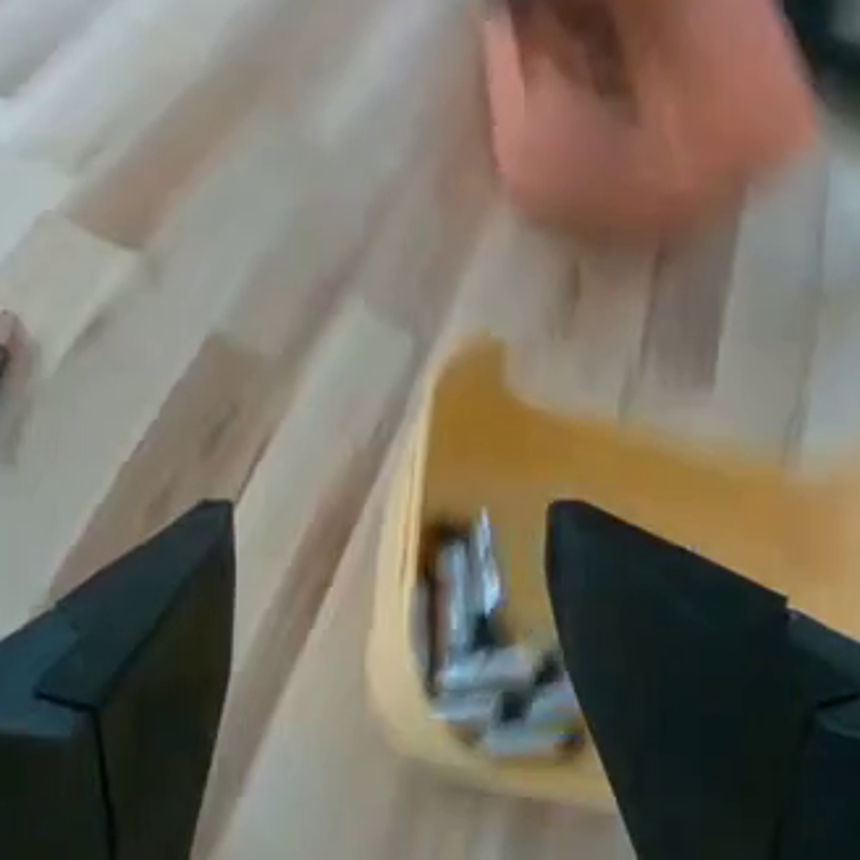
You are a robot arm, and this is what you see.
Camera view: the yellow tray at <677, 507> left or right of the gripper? right
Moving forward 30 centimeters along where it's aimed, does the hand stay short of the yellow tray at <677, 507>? no
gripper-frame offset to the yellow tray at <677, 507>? 13.7 centimeters right, then 11.2 centimeters down, then 22.6 centimeters forward
